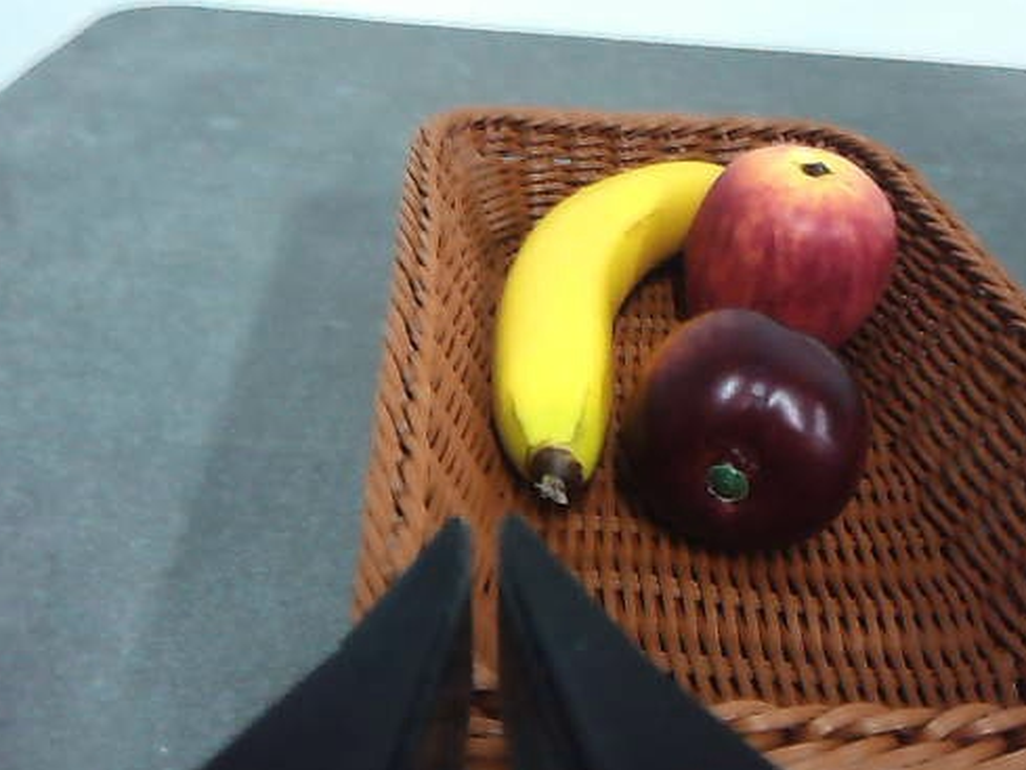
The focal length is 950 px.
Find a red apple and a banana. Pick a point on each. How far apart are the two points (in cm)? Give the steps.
Red apple: at (794, 242), depth ≈ 30.9 cm
Banana: at (599, 242), depth ≈ 33.1 cm
Offset in the image plane ≈ 6.0 cm
Depth offset = 33.1 - 30.9 = 2.2 cm
Total distance = √(offset in the image plane² + depth offset²) = √(6.0² + 2.2²) = 6.4 cm
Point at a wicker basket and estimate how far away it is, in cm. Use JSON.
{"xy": [943, 649], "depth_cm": 24.5}
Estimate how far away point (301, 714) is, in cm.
7.8
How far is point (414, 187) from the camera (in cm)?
33.3
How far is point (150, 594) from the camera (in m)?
0.25
